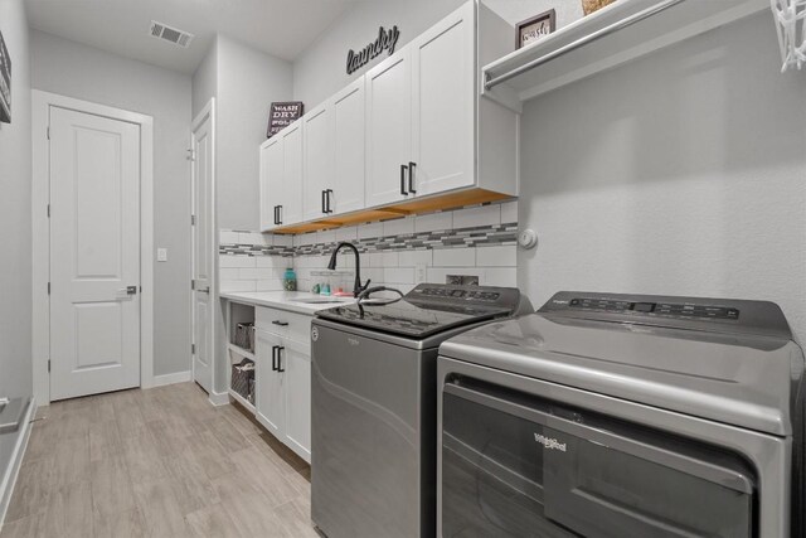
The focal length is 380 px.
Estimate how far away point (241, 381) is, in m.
2.717
